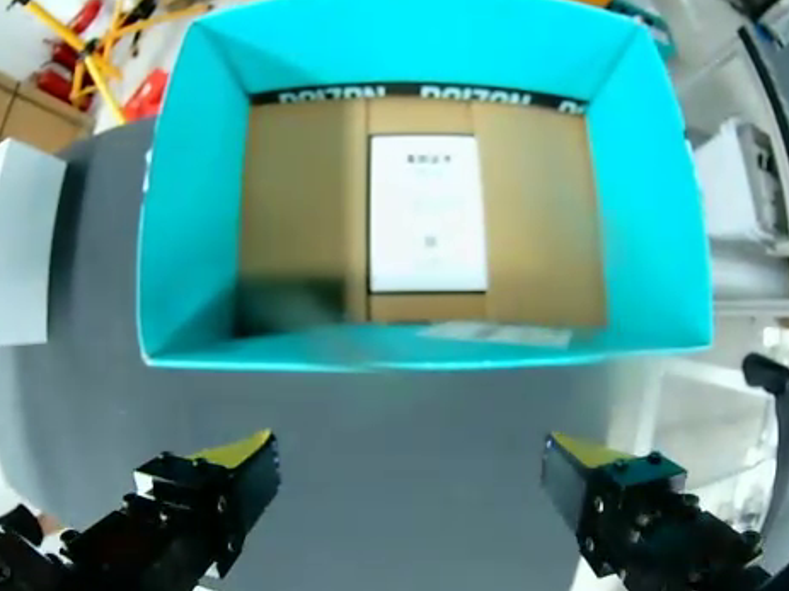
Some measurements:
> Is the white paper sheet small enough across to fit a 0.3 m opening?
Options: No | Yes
Yes
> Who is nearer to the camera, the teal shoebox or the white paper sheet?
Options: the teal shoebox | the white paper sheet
the teal shoebox
